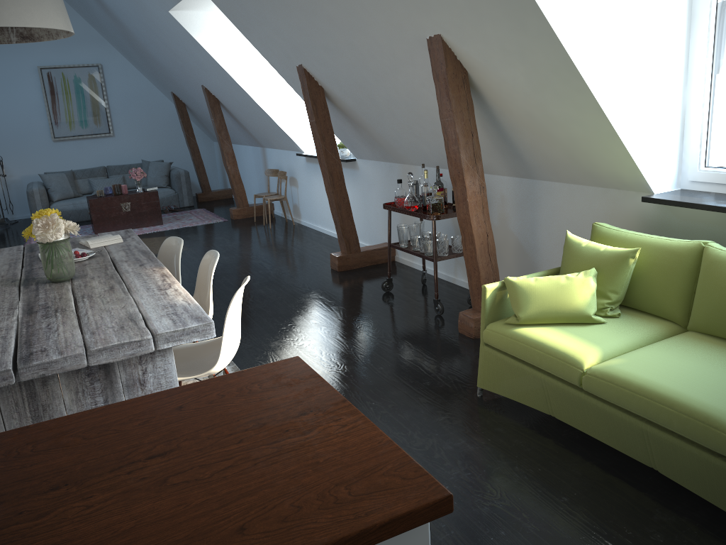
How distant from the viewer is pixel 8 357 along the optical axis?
219cm

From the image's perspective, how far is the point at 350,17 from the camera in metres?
4.06

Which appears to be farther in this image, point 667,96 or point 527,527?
point 667,96

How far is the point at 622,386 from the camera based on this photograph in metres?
2.46

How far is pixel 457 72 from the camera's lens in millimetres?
3606

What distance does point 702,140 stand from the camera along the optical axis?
129 inches

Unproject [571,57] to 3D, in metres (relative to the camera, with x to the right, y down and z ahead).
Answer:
(0.97, -1.00, 2.93)

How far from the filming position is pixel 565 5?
285 cm

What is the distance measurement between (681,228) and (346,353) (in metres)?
2.05

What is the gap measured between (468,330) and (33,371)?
2668 millimetres

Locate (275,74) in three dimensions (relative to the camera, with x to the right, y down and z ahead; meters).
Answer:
(-1.03, -2.33, 7.39)

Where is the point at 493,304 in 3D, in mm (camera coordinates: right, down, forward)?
(666, 164, 3200)

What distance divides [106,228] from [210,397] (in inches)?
313

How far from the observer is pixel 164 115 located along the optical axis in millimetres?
11235

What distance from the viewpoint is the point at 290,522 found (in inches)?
39.9

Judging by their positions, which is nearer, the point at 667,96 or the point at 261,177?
the point at 667,96

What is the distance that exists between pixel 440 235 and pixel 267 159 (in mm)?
4930

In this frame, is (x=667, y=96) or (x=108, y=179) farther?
(x=108, y=179)

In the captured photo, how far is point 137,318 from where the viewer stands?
250cm

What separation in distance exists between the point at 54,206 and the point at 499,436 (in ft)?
28.8

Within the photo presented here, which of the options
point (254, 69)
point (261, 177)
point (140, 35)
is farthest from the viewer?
point (261, 177)

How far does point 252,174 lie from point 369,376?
6.86 metres

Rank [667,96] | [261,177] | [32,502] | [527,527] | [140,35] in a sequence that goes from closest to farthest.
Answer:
[32,502] < [527,527] < [667,96] < [140,35] < [261,177]
